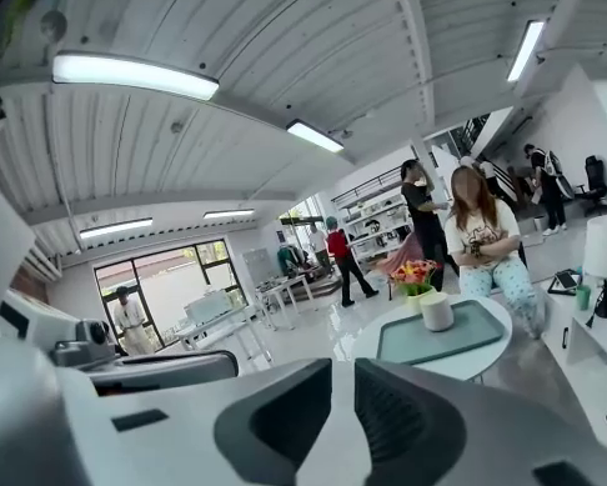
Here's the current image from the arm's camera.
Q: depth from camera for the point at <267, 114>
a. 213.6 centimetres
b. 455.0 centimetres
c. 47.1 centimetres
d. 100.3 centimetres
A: a. 213.6 centimetres
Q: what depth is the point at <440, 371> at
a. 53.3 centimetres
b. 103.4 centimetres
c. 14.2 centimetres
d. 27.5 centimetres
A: d. 27.5 centimetres
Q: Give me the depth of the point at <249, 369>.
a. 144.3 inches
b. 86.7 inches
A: b. 86.7 inches
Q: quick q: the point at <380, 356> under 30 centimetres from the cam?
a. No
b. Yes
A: a. No
